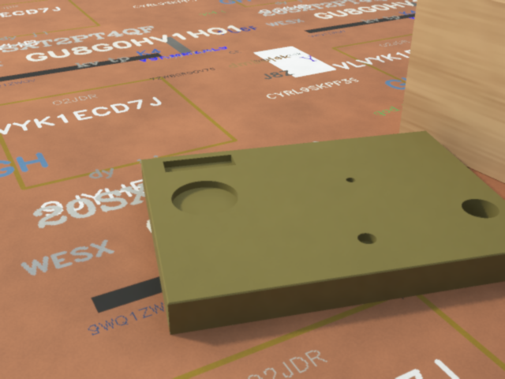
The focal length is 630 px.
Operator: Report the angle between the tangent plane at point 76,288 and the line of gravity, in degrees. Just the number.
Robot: 90
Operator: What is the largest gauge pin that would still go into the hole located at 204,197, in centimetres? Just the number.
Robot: 3.1
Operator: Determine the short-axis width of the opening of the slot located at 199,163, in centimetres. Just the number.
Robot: 1.2
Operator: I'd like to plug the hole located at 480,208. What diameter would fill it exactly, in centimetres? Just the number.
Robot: 1.7
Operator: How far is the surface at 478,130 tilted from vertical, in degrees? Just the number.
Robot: 0
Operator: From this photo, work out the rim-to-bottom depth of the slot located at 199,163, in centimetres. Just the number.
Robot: 0.4
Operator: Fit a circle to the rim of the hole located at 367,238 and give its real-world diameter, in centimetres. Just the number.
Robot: 0.8
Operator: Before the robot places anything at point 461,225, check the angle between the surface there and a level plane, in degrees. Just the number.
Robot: 0
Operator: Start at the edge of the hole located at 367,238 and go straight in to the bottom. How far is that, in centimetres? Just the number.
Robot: 0.4
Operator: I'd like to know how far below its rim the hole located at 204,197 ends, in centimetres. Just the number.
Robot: 0.4
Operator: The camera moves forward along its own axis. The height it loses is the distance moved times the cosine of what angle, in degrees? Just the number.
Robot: 60
